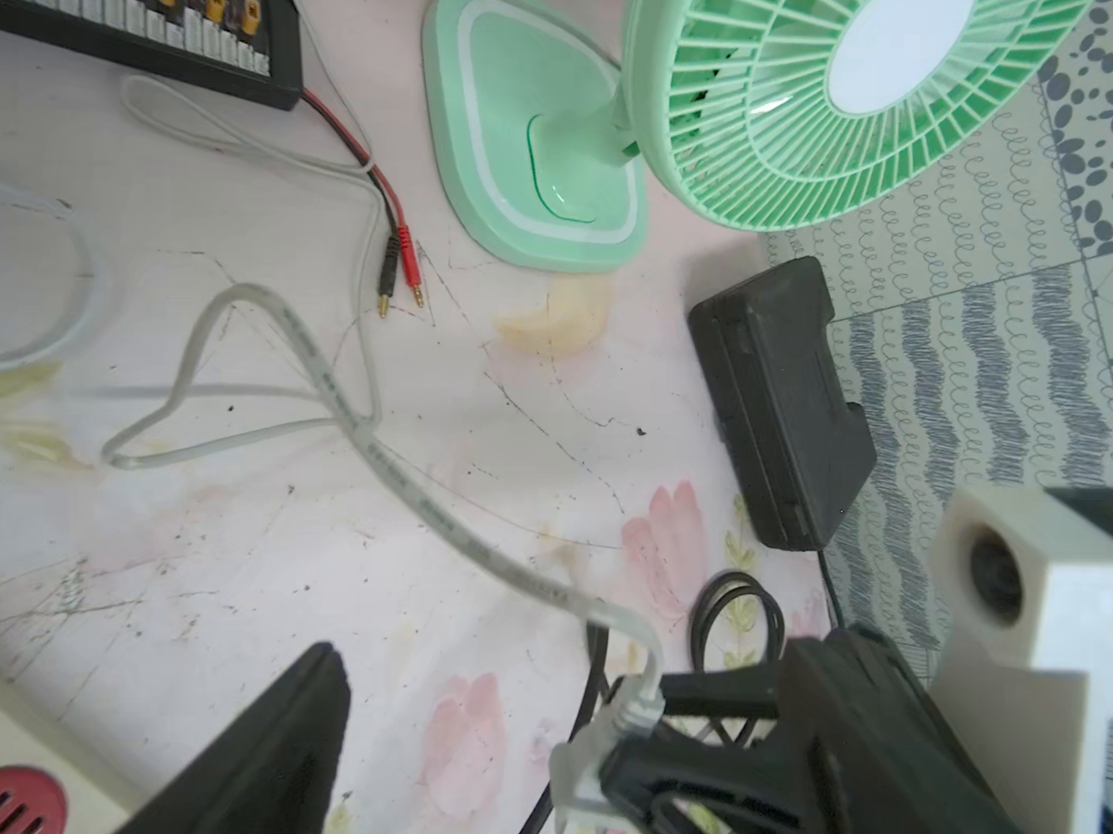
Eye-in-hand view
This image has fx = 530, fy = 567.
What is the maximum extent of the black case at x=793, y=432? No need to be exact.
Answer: 0.23 meters
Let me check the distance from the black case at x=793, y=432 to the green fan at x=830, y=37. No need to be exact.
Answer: 0.33 meters
